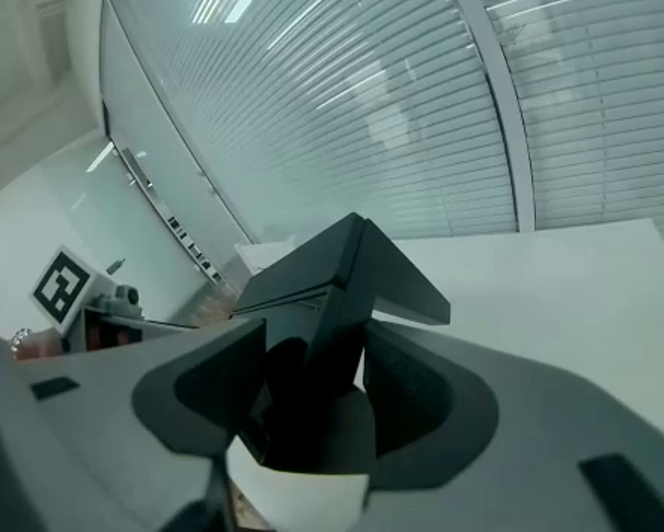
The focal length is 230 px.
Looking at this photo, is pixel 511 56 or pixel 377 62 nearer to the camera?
pixel 511 56

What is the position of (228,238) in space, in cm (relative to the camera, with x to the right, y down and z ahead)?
(-62.3, -14.7, 128.4)

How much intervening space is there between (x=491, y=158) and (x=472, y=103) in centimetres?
11.4

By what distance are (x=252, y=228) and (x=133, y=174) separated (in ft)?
7.653

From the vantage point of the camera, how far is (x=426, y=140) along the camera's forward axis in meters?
0.395

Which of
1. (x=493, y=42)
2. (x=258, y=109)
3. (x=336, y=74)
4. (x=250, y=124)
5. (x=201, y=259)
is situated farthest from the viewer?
(x=201, y=259)

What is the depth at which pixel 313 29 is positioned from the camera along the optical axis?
30.6 centimetres

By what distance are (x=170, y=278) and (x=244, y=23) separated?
2.990 metres

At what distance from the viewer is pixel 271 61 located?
1.293 feet

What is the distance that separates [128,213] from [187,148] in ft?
7.104

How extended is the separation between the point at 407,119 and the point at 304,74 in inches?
10.15

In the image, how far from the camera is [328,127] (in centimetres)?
47.6

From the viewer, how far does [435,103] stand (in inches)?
13.00

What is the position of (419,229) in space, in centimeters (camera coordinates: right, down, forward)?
(22.8, -8.8, 56.8)

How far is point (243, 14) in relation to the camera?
316 millimetres

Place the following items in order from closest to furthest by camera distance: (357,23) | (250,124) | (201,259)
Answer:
(357,23), (250,124), (201,259)

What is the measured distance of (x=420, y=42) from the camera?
0.847ft

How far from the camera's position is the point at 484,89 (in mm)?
271

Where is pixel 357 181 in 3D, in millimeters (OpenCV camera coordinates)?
(68, -215, 556)

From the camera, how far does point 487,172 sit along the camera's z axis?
37.8cm

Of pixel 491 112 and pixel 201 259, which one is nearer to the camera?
pixel 491 112

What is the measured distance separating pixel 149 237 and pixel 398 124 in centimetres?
304.4
